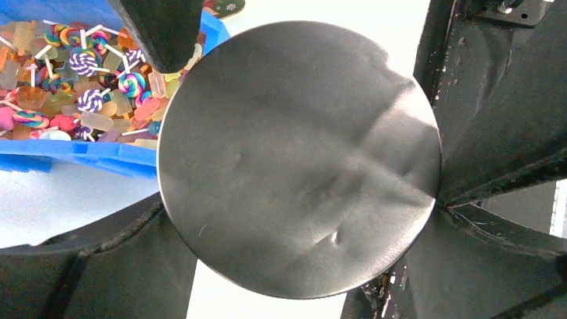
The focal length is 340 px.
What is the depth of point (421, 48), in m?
0.361
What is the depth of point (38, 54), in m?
0.309
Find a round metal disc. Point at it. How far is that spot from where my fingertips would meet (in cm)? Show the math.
Where the fingertips would meet: at (304, 172), depth ≈ 14.9 cm
Round metal disc: at (296, 156), depth ≈ 9.3 cm
Forward = object depth − fingertip depth = 9.3 − 14.9 = -5.6 cm
Right of the fingertips ≈ -0.1 cm
Down from the fingertips ≈ -1.1 cm
Distance = √(forward² + right² + down²) = √((-5.6)² + (-0.1)² + (-1.1)²) = 5.7 cm
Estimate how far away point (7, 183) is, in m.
0.366
